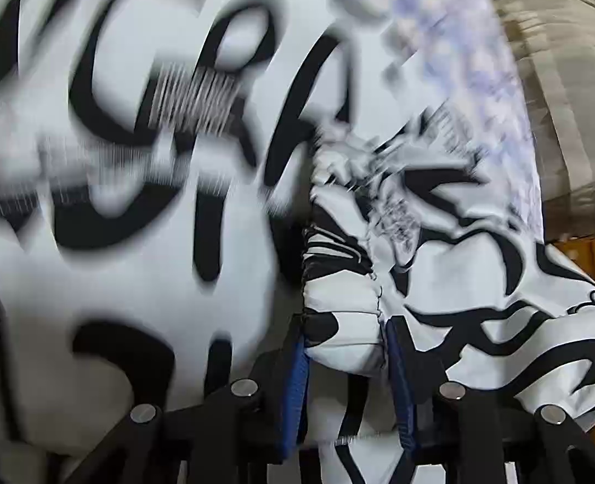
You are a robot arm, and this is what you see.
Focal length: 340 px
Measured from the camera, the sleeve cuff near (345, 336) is 11 centimetres away.
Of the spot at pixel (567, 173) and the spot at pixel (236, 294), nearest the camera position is the spot at pixel (236, 294).
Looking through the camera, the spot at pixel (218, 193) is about 13 centimetres away.
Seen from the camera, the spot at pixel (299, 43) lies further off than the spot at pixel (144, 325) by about 5 centimetres.
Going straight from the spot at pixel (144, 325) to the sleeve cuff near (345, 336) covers 7 centimetres.
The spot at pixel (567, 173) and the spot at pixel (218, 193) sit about 92 centimetres from each other.
